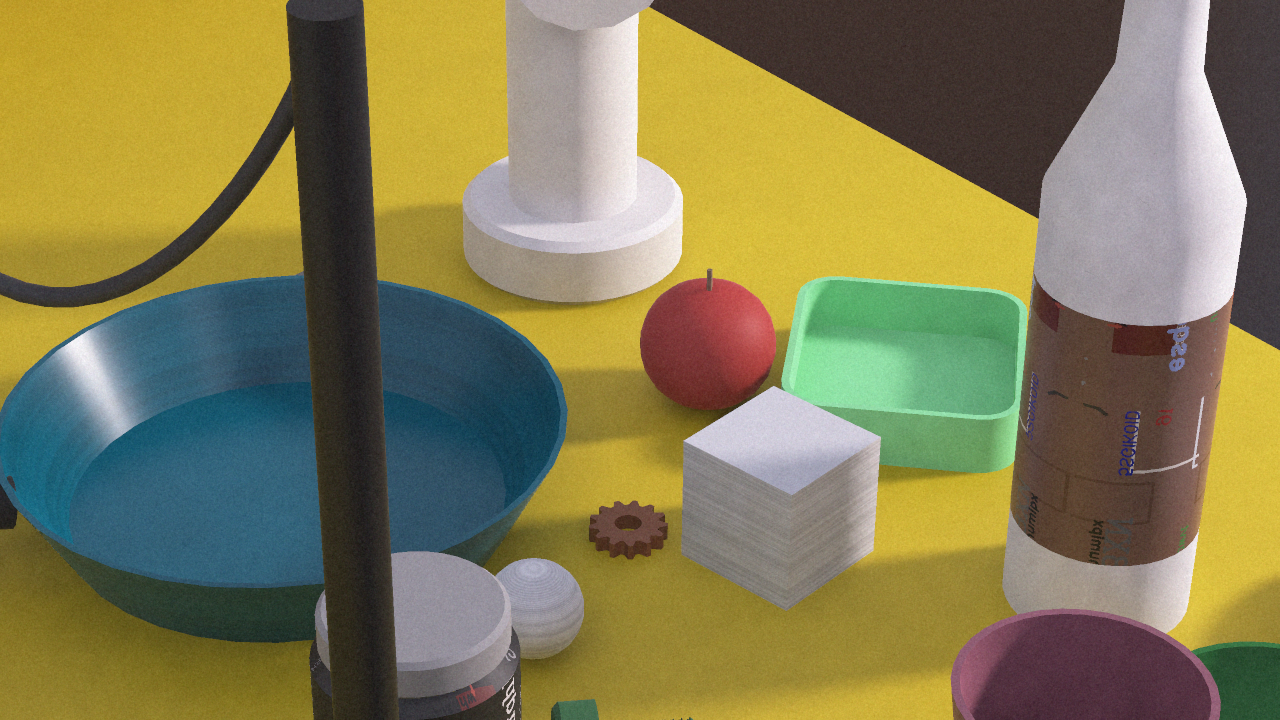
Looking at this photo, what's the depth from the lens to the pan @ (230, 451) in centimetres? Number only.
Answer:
117.1
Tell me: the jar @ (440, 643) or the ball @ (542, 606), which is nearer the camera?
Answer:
jar
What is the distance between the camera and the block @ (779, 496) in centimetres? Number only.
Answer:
105.8
